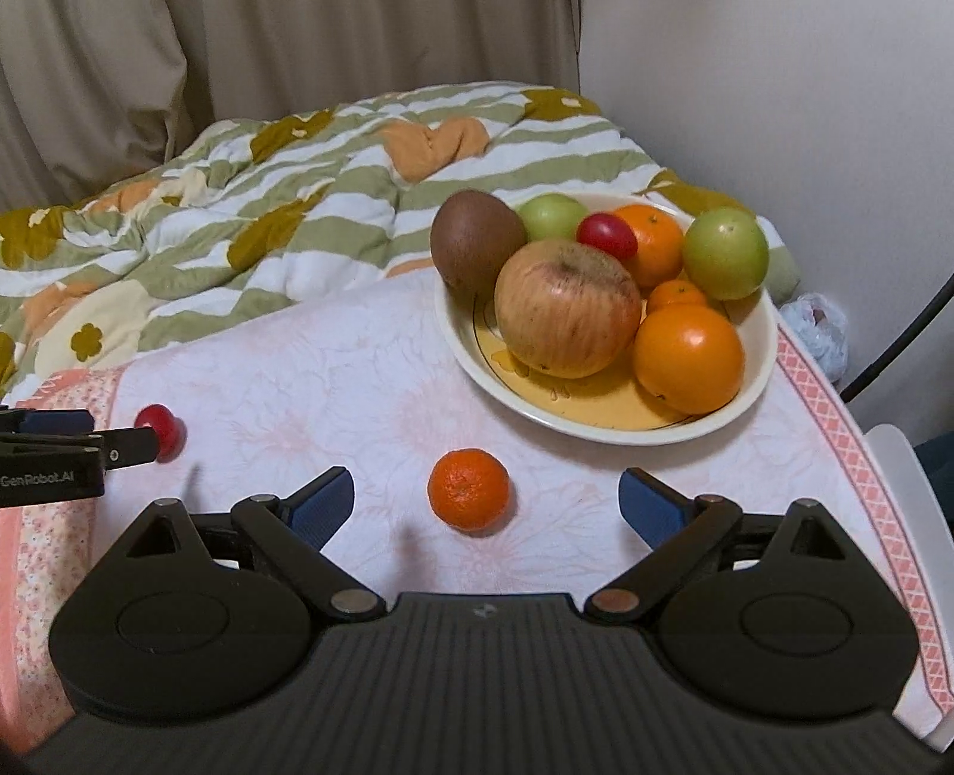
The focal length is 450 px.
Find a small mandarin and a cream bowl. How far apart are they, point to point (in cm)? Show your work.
Small mandarin: at (470, 489), depth ~ 17.9 cm
Cream bowl: at (600, 434), depth ~ 18.4 cm
Offset in the image plane ~ 5.9 cm
Depth offset = 18.4 - 17.9 = 0.5 cm
Distance = sqrt(offset in the image plane**2 + depth offset**2) = sqrt(5.9**2 + 0.5**2) = 5.9 cm
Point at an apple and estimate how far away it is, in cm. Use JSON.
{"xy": [567, 309], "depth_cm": 18.9}
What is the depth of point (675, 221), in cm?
25.7
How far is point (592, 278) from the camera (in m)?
0.19
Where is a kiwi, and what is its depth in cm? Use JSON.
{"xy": [474, 242], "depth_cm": 22.5}
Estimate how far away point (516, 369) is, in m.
0.24
